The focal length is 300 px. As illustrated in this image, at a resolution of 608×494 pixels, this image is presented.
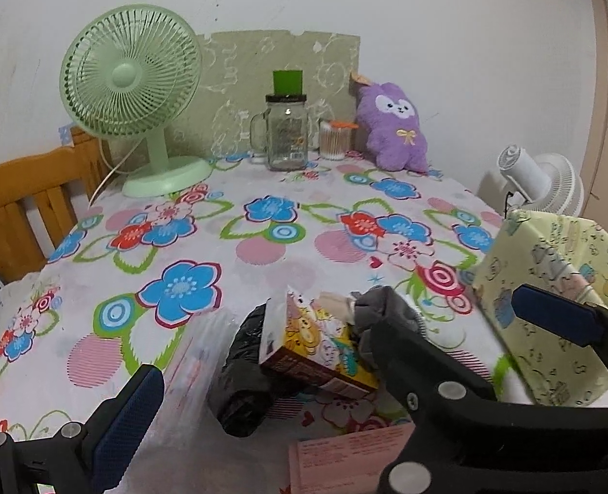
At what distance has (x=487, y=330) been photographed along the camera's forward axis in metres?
0.229

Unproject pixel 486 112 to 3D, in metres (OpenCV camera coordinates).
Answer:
(0.533, -0.405, 0.688)

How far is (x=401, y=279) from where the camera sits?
0.286m

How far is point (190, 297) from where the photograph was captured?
255mm

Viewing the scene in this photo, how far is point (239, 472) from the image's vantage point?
0.434ft

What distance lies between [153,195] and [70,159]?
0.922 ft

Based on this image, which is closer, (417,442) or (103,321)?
(417,442)

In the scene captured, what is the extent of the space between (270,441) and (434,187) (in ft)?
1.655

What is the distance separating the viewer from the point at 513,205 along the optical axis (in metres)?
0.686

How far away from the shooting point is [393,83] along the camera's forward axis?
1.980ft

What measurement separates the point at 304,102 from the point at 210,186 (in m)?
0.221

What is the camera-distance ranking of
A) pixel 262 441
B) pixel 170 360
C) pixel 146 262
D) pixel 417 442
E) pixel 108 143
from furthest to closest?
pixel 108 143 > pixel 146 262 > pixel 170 360 > pixel 262 441 > pixel 417 442

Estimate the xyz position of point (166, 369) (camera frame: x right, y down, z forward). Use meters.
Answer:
(-0.096, 0.084, 0.181)

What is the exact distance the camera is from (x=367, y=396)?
7.07 inches

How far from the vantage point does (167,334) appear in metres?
0.218

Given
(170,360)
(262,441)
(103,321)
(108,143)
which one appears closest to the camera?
(262,441)

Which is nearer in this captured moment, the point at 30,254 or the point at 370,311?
the point at 370,311

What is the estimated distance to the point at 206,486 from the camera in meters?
0.122

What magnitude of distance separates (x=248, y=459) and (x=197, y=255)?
223 millimetres

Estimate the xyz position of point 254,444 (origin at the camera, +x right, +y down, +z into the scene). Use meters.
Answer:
(-0.028, 0.117, 0.149)

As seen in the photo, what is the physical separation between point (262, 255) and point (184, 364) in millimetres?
153

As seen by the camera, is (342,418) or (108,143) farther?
(108,143)

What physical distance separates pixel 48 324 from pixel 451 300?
0.404 metres
